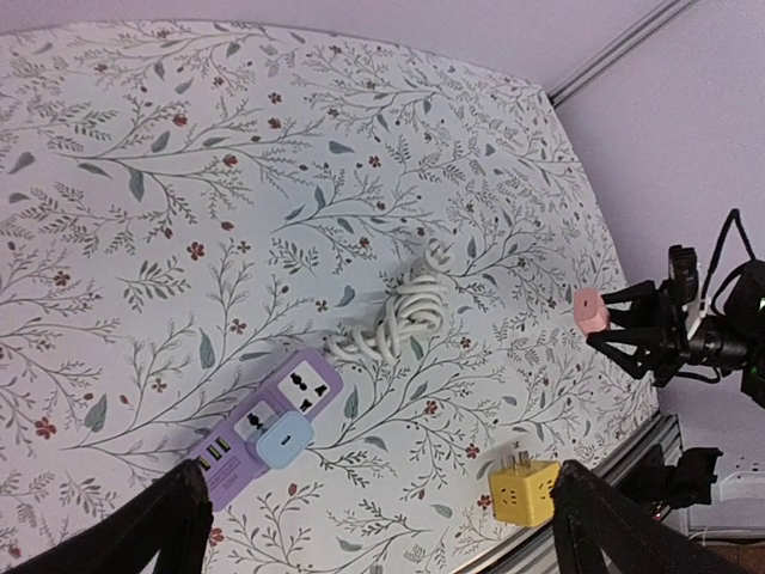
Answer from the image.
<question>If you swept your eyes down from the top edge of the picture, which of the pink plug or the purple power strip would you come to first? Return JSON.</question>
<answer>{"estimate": "the pink plug"}</answer>
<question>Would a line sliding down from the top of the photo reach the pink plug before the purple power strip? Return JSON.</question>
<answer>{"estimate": "yes"}</answer>
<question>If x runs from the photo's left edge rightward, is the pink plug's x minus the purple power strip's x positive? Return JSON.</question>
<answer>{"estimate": "yes"}</answer>
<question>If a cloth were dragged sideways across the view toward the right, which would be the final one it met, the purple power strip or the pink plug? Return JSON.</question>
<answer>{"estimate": "the pink plug"}</answer>
